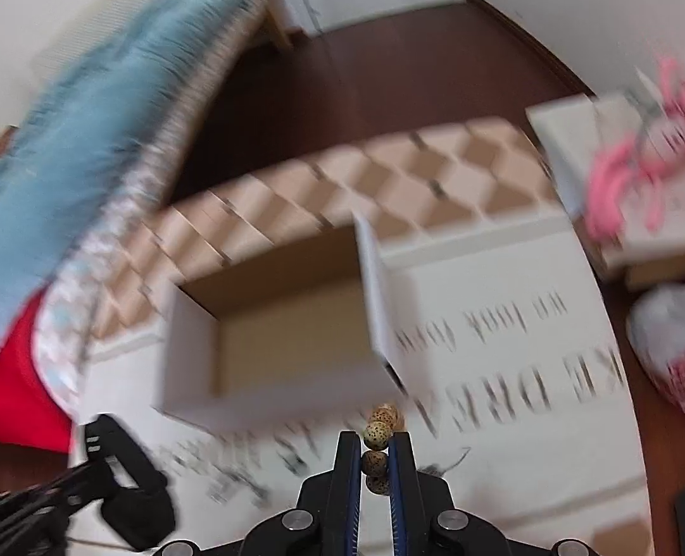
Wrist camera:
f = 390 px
### Where along the depth axis is the pink plush toy at 655,154, counting from the camera (centimeters)?
The camera is 54.8 cm from the pink plush toy at 655,154.

### Give the 3D distance separating the pink plush toy at 655,154 and the surface at 171,88. Answer in centimeters.
roughly 101.6 cm

### So how far is the surface at 597,346 from the surface at 228,431 (centimeters)?
My estimate is 31.0 cm.

